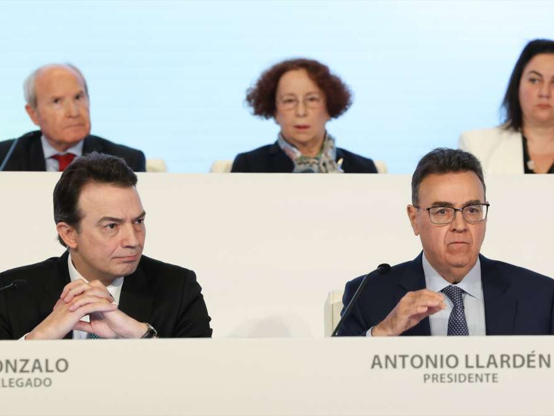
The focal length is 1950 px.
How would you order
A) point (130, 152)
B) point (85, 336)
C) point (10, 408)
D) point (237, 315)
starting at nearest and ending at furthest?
point (10, 408) → point (85, 336) → point (237, 315) → point (130, 152)

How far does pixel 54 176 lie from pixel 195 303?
1723 millimetres

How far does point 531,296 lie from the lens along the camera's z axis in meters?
4.51

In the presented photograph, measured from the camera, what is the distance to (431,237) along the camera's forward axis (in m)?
4.50

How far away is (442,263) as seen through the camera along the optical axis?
178 inches

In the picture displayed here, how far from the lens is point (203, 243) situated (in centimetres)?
630

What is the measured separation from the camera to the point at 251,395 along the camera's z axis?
297cm

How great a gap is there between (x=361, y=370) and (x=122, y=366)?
365 millimetres

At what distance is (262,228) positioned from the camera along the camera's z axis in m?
6.34

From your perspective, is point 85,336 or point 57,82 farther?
point 57,82

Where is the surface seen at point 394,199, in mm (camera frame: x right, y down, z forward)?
(385, -27, 6409)

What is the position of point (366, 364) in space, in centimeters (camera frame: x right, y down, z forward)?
(14, 24, 297)

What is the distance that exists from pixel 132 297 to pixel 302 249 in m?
1.73

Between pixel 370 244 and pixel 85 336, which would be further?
pixel 370 244

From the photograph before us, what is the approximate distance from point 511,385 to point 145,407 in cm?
56

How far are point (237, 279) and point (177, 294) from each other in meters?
1.53

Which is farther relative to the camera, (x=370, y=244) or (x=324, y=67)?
(x=324, y=67)

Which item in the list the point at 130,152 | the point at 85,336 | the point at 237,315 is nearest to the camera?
the point at 85,336

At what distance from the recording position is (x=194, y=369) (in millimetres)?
2980

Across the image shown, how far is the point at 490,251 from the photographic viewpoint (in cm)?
626

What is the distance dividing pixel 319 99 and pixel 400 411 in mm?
4926

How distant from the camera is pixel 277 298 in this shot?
6.19m

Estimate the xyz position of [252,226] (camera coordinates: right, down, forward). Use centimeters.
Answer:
(-8, 6, 635)
